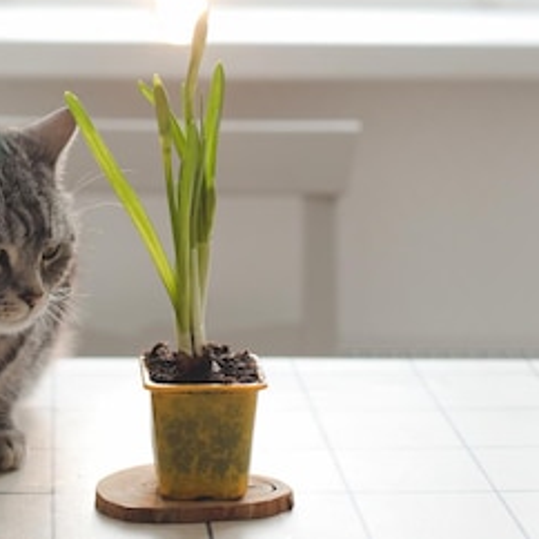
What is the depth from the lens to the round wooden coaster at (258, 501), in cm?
118.4
